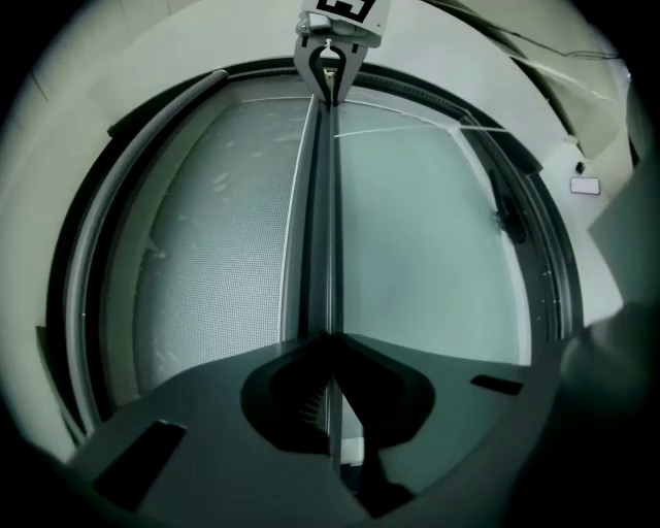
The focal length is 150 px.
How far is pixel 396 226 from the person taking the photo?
7.19 inches

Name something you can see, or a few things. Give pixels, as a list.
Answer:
- phone [586, 186]
- bar [322, 227]

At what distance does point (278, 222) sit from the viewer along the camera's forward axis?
191 mm

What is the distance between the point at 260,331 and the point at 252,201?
170mm

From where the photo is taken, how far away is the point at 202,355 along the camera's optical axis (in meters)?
0.136

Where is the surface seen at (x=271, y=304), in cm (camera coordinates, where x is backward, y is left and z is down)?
(-16.3, 6.5, 4.7)

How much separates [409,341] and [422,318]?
30 mm

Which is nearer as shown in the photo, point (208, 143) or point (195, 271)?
point (195, 271)

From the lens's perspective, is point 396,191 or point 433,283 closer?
point 433,283

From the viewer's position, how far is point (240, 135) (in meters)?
0.237

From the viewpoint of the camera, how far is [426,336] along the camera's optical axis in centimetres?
15.2

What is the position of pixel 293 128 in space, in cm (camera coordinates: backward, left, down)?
(-25.1, 7.5, -26.9)

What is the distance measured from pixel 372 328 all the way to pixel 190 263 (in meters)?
0.239

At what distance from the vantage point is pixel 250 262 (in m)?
0.173

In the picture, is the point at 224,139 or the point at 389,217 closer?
the point at 389,217

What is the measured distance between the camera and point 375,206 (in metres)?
0.189

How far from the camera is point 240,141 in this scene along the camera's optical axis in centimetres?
23.1

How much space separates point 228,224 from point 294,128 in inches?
9.35
